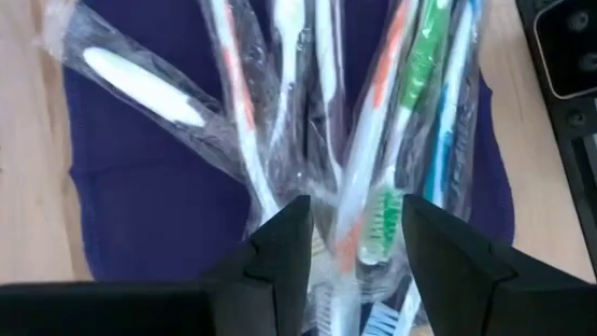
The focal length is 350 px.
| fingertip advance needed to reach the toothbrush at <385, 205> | 1.8cm |
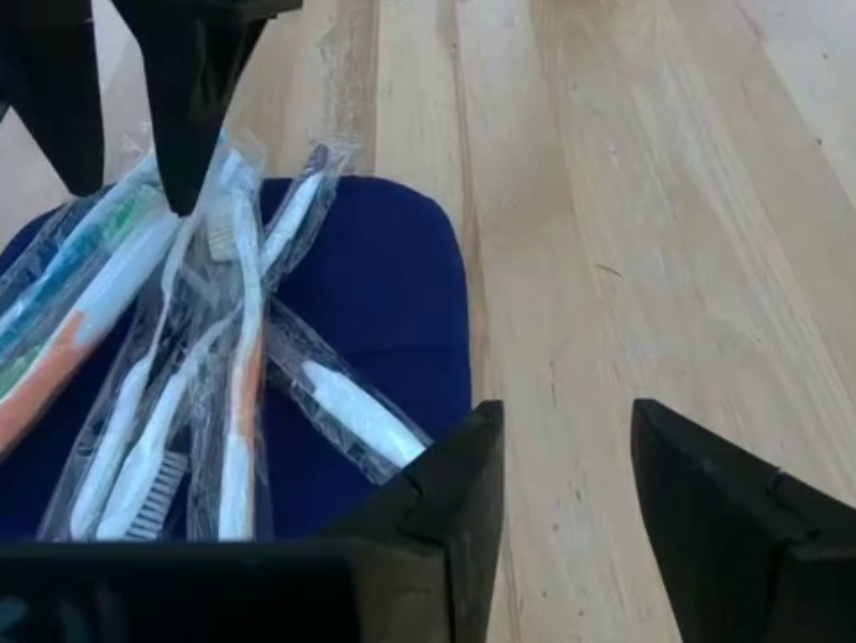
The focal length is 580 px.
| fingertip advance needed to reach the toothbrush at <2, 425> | 6.4cm |
